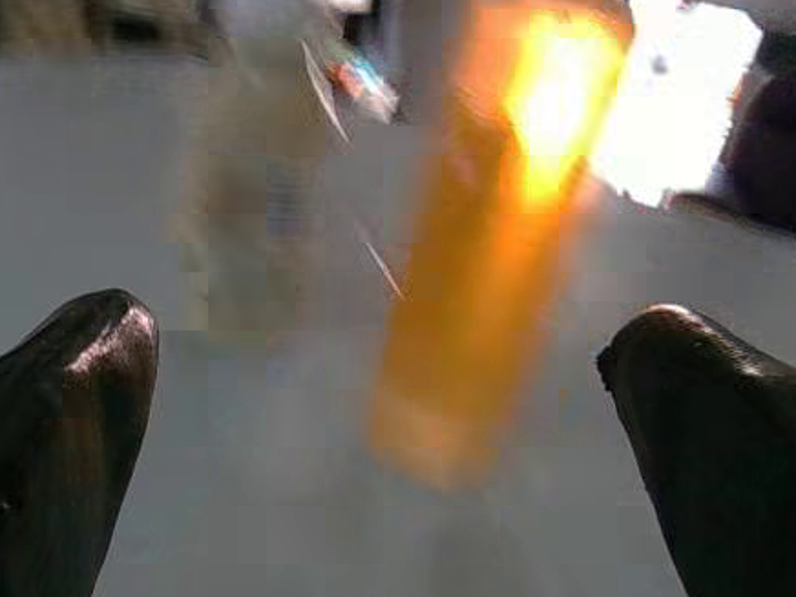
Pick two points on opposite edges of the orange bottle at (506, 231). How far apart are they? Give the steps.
Real size ≈ 4.8 cm
Opposite edges: (420, 210), (565, 246)
Size in pixels = √((565 - 420)² + (246 - 210)²) = 149 px
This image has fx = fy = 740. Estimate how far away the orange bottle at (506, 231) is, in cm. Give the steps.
Depth = focal length · real size / size in pixels = 740 · 4.8 / 149 = 23.8 cm
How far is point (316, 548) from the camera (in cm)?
20.0
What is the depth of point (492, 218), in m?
0.225
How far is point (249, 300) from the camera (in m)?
0.291
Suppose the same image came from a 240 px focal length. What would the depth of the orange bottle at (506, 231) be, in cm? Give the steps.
Depth = focal length · real size / size in pixels = 240 · 4.8 / 149 = 7.7 cm
